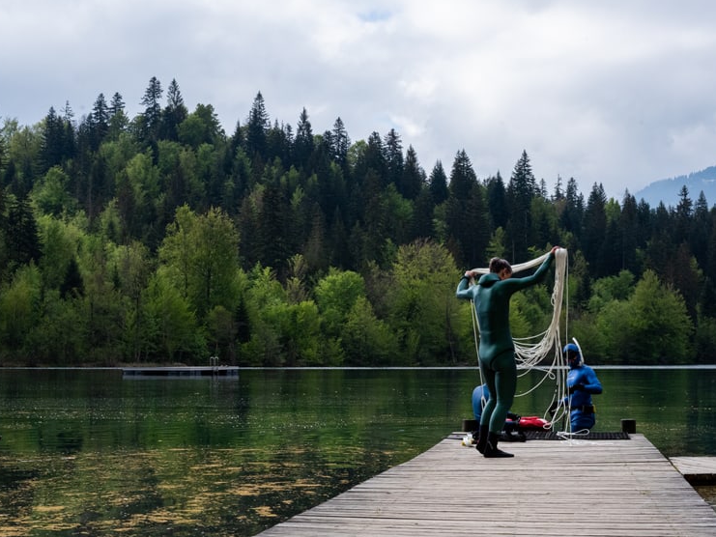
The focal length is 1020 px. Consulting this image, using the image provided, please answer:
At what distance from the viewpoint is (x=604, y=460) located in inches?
627

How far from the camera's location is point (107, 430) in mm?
35402

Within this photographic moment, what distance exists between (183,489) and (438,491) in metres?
10.4

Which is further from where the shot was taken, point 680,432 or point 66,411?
point 66,411

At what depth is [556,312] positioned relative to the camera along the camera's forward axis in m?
17.9

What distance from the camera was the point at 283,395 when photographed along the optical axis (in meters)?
58.1

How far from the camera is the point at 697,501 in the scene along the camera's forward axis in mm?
11619

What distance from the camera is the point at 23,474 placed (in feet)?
78.5

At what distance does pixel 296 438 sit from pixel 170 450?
5.06 meters

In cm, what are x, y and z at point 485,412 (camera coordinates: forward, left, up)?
(1590, -198, -224)

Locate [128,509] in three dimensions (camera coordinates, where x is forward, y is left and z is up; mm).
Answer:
(19092, 4260, -4468)

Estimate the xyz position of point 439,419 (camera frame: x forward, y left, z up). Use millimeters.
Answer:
(40171, -3183, -5930)

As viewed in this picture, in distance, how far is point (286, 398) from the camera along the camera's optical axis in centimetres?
5516

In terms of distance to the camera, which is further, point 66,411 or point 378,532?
point 66,411

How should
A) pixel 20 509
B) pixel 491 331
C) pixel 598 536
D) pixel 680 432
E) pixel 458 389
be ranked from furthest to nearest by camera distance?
pixel 458 389 → pixel 680 432 → pixel 20 509 → pixel 491 331 → pixel 598 536

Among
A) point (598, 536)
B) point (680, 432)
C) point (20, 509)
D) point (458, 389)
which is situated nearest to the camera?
point (598, 536)

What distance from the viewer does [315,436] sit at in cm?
3367

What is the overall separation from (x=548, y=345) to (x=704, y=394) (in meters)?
45.1

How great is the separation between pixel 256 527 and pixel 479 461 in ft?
13.3

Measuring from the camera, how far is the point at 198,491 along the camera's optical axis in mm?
21408

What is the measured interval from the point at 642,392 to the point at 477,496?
172 feet

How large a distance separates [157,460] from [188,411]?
1856 cm

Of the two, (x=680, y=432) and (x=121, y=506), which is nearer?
(x=121, y=506)
